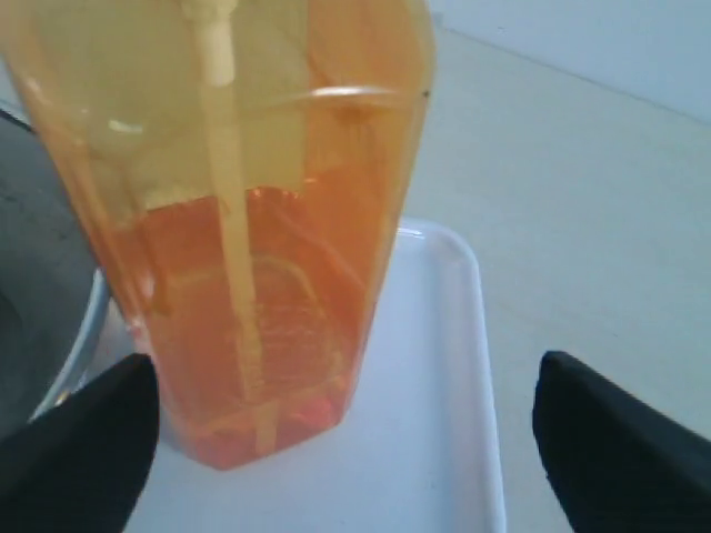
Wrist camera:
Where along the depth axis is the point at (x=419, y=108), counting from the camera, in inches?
15.4 in
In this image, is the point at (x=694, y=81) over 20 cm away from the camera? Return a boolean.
True
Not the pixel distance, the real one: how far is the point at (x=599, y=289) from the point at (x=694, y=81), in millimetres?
208 mm
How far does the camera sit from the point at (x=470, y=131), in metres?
0.389 m
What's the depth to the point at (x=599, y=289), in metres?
0.316 m
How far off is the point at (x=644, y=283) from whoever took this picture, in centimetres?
32.2 cm
